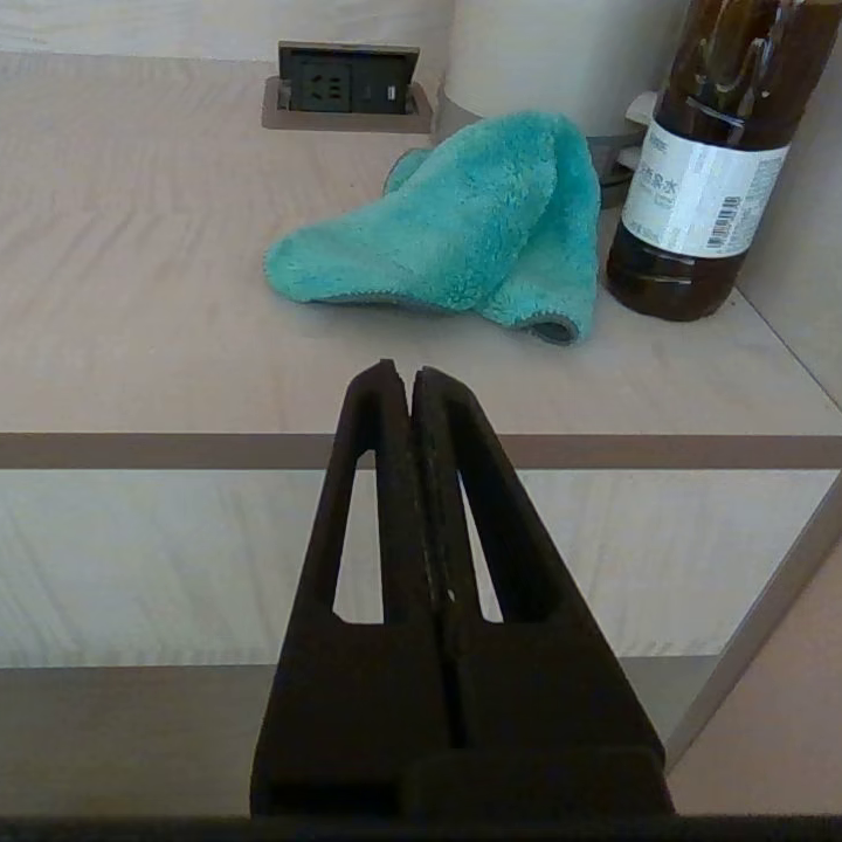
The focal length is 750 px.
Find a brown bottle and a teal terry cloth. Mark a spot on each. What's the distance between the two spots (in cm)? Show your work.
Brown bottle: at (754, 50), depth ≈ 29.8 cm
Teal terry cloth: at (474, 237), depth ≈ 35.9 cm
Offset across the image ≈ 12.1 cm
Depth offset = 35.9 − 29.8 = 6.1 cm
Total distance = √(offset across the image² + depth offset²) = √(12.1² + 6.1²) = 13.6 cm
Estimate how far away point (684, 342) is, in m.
0.37
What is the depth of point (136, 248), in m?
0.42
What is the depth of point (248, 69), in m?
0.67
